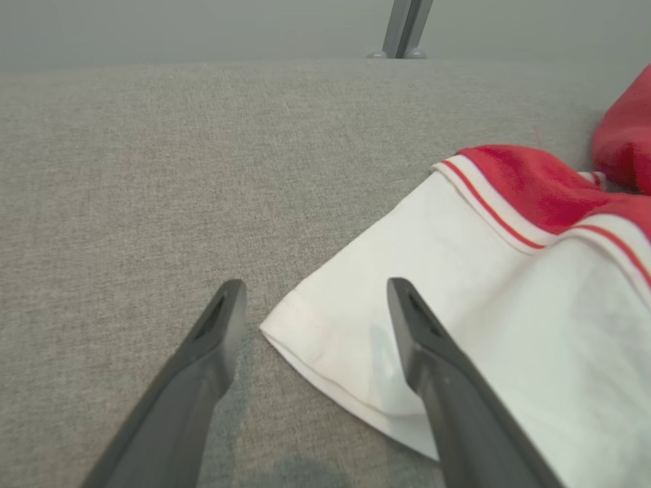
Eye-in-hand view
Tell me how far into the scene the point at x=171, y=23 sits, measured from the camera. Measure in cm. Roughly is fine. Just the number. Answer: 47
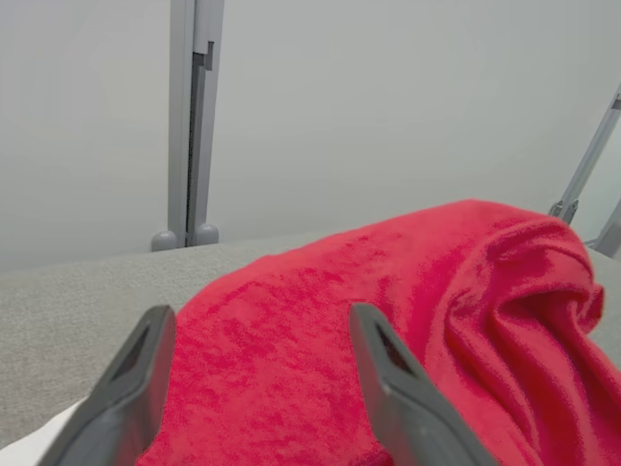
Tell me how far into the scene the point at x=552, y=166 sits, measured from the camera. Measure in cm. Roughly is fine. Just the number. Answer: 116
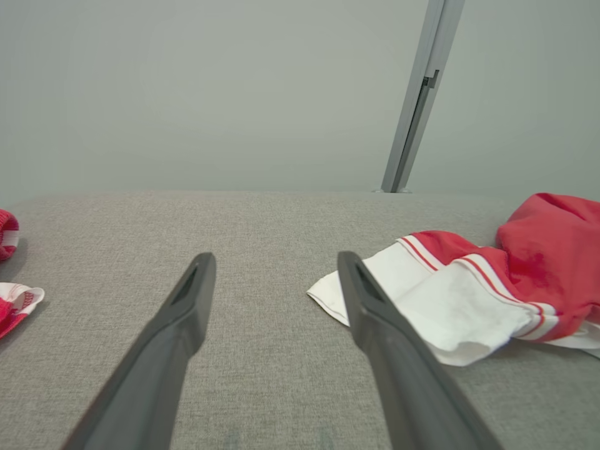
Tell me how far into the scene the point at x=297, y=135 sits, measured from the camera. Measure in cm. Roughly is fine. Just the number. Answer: 67
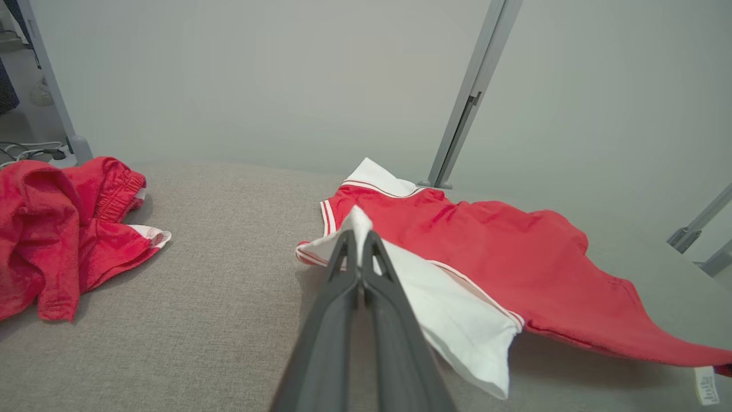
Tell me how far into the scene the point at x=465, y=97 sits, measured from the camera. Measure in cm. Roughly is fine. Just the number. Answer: 71
